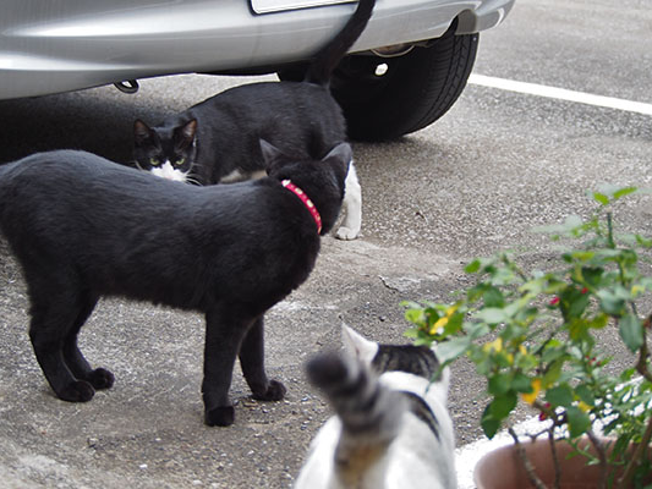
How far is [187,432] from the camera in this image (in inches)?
111

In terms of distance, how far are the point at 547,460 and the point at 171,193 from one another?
134 cm

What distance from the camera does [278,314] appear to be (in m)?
3.61

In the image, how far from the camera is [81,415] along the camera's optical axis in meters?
2.89

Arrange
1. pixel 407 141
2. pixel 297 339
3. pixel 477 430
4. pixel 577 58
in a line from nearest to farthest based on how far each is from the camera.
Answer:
pixel 477 430, pixel 297 339, pixel 407 141, pixel 577 58

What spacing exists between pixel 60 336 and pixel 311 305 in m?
1.06

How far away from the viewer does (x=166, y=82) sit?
6.72m

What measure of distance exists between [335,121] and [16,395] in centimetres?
208

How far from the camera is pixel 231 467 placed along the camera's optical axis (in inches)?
105

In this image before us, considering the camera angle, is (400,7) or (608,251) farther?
(400,7)

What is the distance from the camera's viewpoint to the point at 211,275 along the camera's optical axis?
9.24 feet

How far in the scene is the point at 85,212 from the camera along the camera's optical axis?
2848mm

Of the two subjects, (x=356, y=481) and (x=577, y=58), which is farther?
(x=577, y=58)

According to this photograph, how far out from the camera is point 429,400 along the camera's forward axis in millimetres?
2262

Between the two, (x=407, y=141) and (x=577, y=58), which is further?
(x=577, y=58)

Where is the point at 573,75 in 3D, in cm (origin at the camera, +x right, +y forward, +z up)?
(185, 750, 127)

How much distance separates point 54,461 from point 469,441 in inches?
44.8

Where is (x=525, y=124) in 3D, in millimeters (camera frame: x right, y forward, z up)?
(1229, 6193, 743)

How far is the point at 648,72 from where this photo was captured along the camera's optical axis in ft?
25.1

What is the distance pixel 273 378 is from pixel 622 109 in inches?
166

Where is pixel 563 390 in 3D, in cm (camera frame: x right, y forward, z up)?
(41, 173, -25)

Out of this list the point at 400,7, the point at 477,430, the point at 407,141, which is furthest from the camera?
the point at 407,141

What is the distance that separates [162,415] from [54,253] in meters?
0.56
